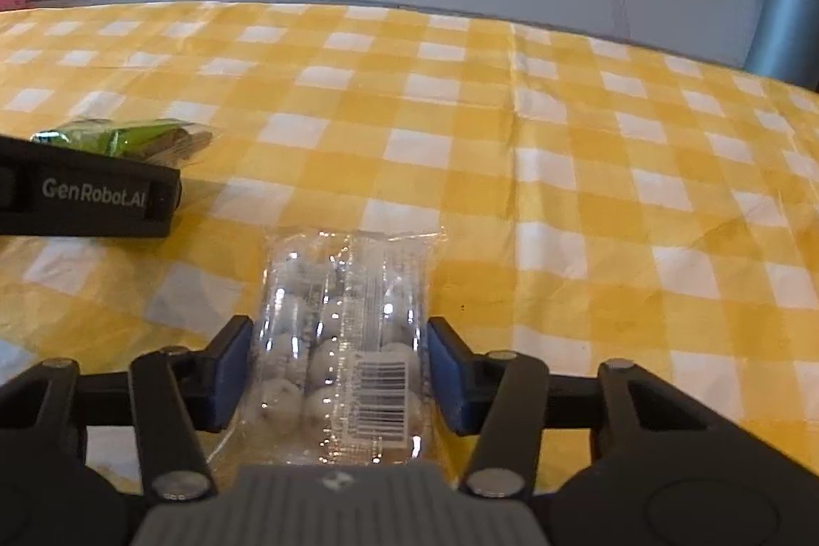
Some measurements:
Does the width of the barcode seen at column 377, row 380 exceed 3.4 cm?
No.

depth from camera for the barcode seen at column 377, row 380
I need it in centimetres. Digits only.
12.3

